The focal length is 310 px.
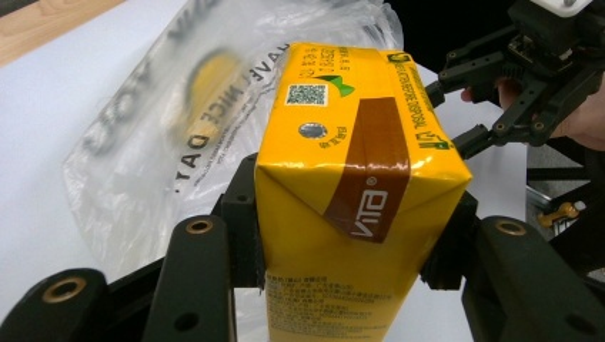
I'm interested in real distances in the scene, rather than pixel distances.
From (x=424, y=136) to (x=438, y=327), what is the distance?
23.7 centimetres

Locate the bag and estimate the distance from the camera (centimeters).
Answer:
(171,121), 24.4 centimeters

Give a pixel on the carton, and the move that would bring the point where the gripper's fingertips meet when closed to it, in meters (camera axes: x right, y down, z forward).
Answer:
(357,207), offset (0.002, 0.006, -0.044)

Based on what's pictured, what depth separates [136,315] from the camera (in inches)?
2.57

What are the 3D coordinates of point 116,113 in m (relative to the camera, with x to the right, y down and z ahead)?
(-0.120, -0.038, 0.199)

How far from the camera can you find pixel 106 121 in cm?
19.2

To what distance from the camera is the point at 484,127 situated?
0.23 m

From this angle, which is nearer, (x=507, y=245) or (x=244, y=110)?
(x=507, y=245)

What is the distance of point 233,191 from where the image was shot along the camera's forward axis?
0.269ft

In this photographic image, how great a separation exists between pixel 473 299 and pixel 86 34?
0.38 m

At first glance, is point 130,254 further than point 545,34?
No

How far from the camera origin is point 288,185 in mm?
65

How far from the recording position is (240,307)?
0.711 feet

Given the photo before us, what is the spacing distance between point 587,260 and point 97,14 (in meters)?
0.68

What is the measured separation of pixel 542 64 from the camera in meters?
0.22

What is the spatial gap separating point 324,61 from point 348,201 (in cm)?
5.1

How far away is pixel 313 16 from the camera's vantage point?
0.34 meters

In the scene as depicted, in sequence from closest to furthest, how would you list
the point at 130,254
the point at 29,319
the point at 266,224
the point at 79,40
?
the point at 29,319, the point at 266,224, the point at 130,254, the point at 79,40

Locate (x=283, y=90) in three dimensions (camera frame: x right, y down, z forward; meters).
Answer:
(-0.005, -0.022, 0.084)
